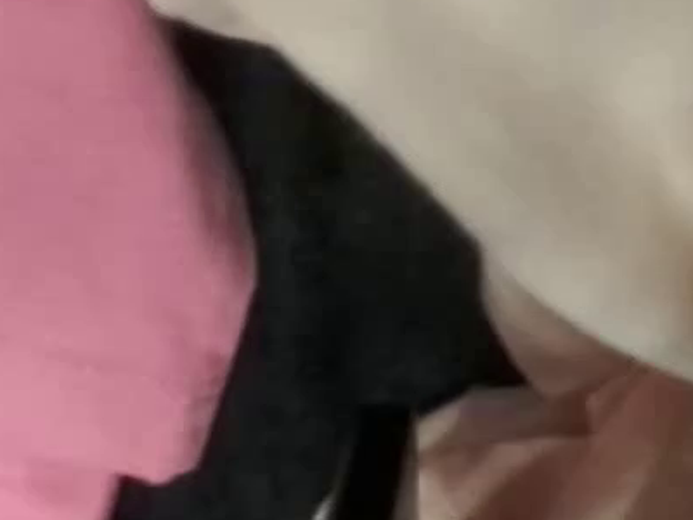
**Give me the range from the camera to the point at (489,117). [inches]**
5.3 inches

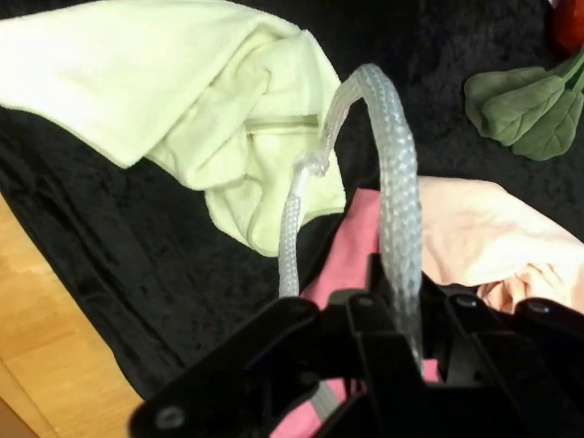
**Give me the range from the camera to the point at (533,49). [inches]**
17.6 inches

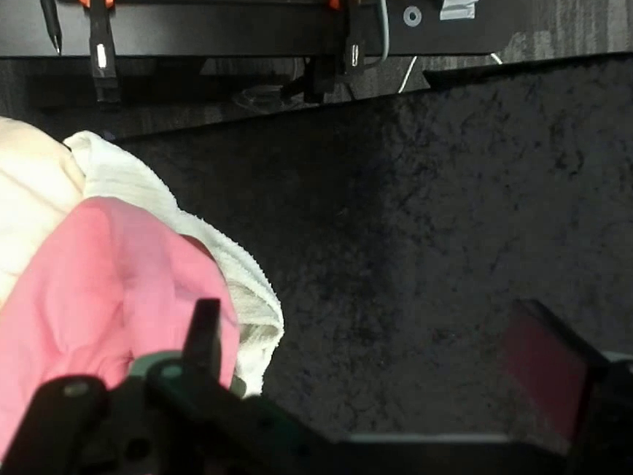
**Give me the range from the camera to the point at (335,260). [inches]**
21.2 inches

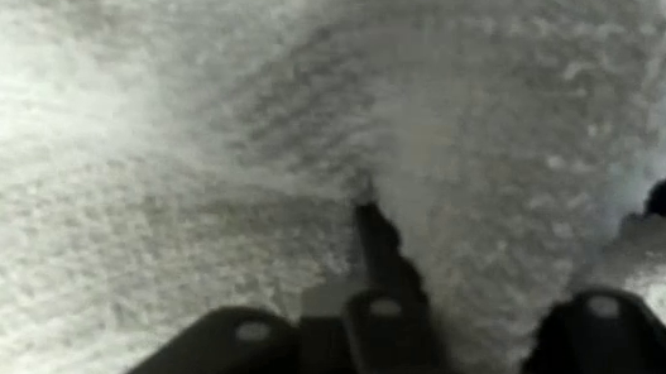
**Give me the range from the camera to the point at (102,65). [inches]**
6.0 inches

